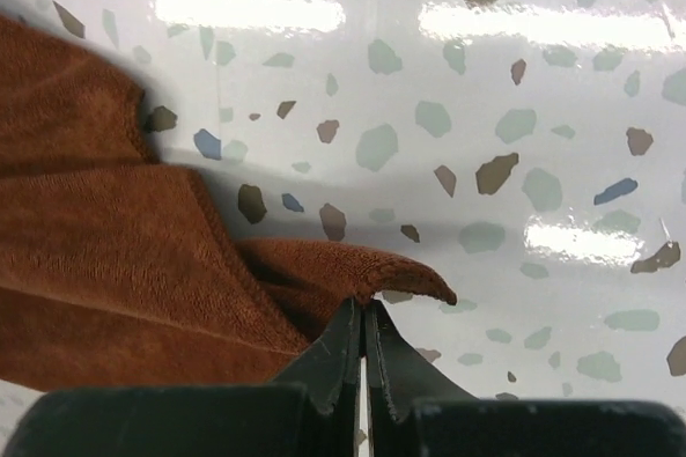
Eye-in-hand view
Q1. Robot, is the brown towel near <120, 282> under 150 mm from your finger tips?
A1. yes

